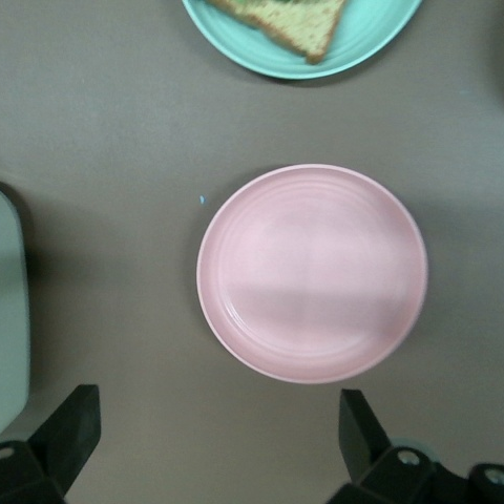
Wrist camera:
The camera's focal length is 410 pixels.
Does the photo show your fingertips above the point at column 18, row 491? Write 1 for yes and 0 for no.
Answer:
1.
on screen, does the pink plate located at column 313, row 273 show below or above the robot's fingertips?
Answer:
Above.
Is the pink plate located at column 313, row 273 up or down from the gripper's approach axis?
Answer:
Up.
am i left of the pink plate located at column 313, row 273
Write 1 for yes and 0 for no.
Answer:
1
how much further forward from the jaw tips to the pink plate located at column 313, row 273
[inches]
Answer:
9 inches forward.
